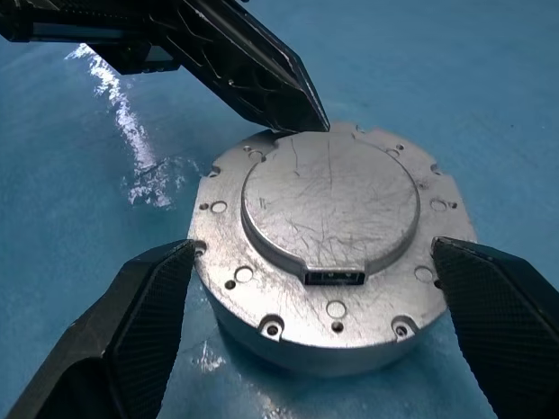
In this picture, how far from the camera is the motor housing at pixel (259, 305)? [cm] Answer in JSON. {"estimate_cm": 9.0}
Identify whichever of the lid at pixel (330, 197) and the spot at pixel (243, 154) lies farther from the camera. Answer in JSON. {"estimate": "spot at pixel (243, 154)"}
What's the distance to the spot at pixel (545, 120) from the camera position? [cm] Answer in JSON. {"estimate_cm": 19.7}
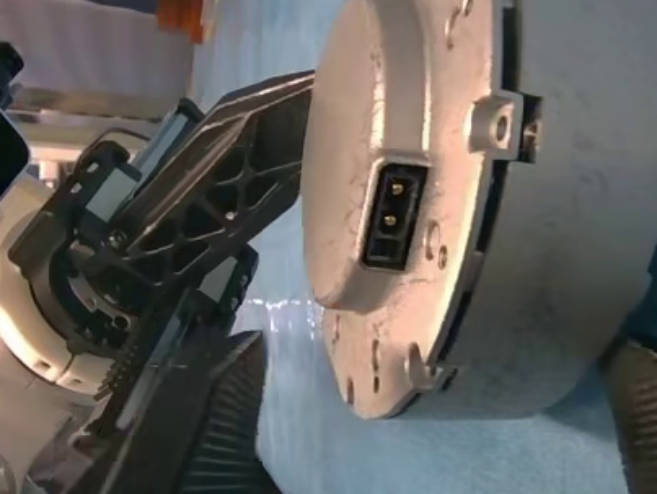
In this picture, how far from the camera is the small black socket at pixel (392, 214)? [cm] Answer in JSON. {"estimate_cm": 9.6}
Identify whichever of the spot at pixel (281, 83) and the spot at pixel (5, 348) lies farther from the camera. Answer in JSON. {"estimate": "spot at pixel (5, 348)"}
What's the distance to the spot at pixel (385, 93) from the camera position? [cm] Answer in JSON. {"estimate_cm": 9.6}
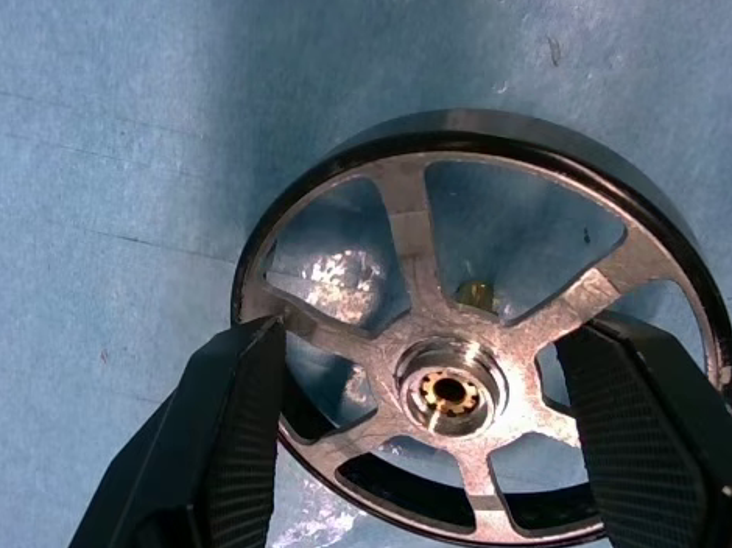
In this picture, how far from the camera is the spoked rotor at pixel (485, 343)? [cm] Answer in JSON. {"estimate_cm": 10.1}
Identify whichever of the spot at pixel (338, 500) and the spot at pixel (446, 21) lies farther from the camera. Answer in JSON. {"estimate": "spot at pixel (338, 500)"}
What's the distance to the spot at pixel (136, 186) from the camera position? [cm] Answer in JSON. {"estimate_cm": 11.6}
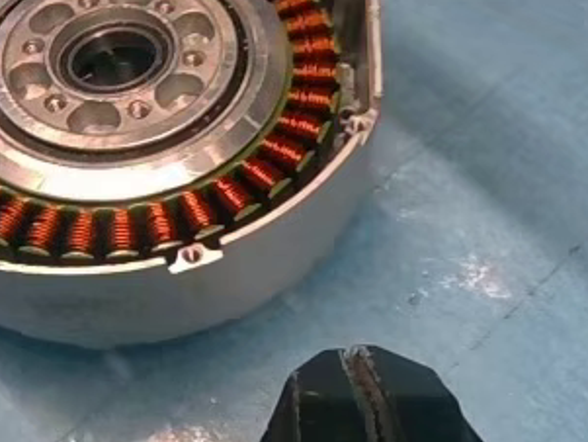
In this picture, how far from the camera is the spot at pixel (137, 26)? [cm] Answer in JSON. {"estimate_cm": 14.7}
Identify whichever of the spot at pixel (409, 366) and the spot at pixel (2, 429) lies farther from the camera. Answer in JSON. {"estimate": "spot at pixel (2, 429)"}
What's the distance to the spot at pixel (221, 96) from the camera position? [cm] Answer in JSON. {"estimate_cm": 13.6}
